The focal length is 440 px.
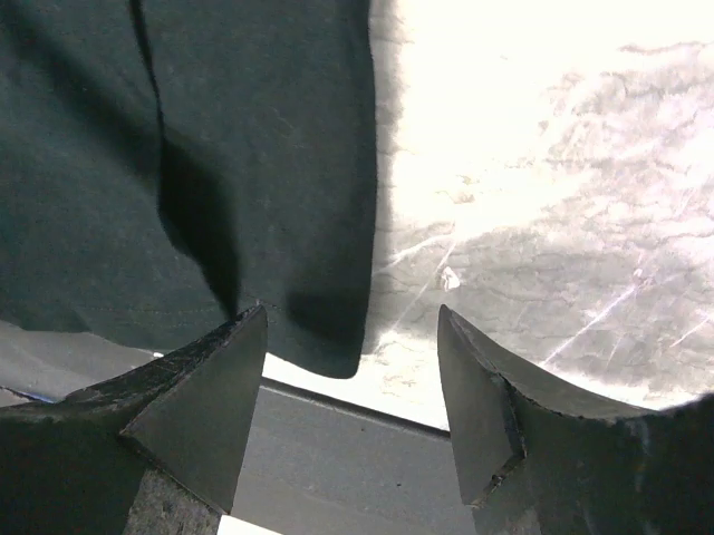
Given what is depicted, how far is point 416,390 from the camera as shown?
7.08 inches

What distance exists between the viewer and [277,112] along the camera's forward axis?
0.441 ft

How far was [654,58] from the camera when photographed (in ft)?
0.350

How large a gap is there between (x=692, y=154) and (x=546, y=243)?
1.71 inches

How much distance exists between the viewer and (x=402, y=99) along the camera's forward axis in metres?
0.127

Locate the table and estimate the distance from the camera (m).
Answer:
(558,112), 0.118 m

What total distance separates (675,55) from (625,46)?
1.2 centimetres

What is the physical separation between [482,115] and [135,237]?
0.123 m

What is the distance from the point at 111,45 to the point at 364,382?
0.498ft

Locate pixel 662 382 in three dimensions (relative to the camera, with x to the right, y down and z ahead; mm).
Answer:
(101, 40, 148)

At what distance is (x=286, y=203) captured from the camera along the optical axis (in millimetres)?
148

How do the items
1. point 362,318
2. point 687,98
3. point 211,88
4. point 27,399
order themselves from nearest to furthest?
1. point 687,98
2. point 211,88
3. point 362,318
4. point 27,399

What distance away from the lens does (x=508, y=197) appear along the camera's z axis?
133 mm

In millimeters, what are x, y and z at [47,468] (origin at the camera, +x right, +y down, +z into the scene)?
(-39, 25, 52)

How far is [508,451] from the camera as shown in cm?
7.4

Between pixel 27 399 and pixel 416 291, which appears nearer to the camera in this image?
pixel 416 291

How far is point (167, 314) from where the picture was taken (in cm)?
16.5
